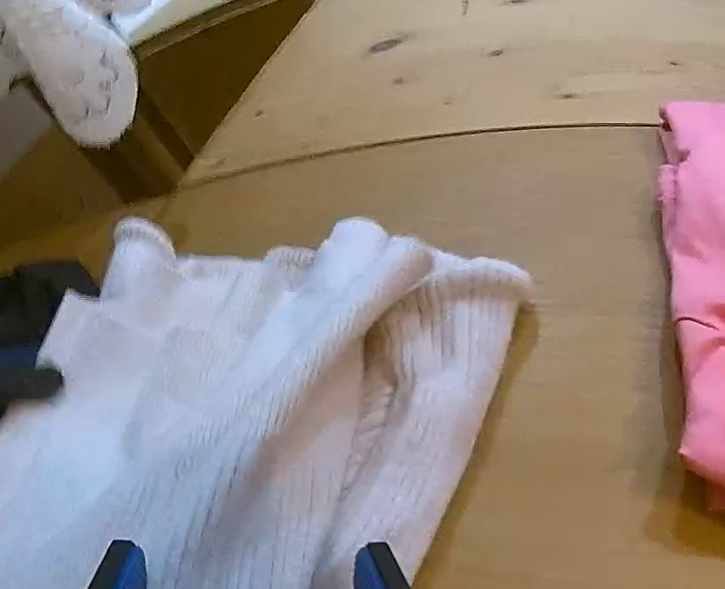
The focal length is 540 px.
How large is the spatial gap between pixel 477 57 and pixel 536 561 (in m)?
0.382

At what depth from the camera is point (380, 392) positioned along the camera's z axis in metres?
0.171

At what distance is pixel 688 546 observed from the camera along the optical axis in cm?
14.2

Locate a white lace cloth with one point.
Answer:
[37,8]

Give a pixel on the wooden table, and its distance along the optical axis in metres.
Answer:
[550,8], 0.450 metres

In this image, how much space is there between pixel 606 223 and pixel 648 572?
0.535 feet

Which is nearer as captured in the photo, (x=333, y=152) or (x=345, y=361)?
(x=345, y=361)

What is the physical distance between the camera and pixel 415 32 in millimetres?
494

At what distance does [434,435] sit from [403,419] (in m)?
0.011

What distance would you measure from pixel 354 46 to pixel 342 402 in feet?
1.537

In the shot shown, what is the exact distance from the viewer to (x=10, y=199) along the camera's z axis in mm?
884

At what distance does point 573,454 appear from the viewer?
7.11 inches

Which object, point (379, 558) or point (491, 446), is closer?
point (379, 558)

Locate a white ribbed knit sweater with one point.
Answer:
(246, 390)

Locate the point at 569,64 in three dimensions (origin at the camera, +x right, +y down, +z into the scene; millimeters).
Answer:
(162, -179, 364)

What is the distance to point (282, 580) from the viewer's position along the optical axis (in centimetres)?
12.3

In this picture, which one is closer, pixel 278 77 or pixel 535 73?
pixel 535 73

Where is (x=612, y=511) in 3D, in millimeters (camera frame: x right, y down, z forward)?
(89, 68, 161)

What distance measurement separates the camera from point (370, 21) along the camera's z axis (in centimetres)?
56.4

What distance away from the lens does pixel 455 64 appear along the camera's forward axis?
0.417 meters
